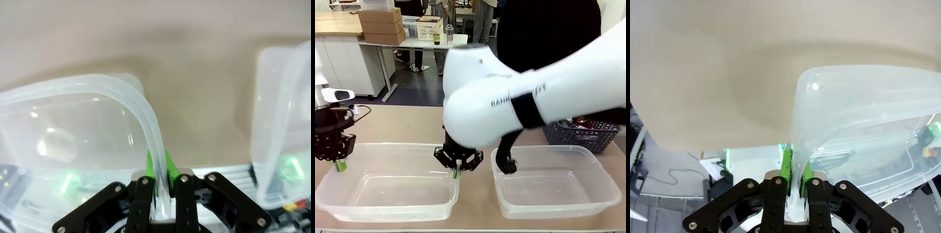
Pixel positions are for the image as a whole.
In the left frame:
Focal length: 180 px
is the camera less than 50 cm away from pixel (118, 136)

Yep

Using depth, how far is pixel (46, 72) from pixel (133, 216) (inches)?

8.7 in

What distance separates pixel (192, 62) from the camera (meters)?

0.192 m

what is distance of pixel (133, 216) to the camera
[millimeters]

78 mm

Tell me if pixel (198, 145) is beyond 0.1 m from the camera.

Yep

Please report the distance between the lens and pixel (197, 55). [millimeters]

187 mm

